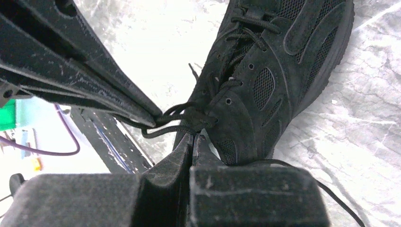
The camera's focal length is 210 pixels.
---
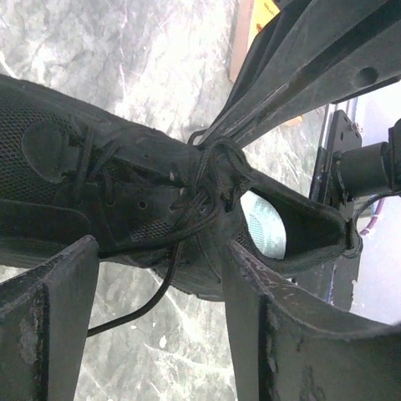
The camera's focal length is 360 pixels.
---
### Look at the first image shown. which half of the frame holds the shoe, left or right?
Right

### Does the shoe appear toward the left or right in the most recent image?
Left

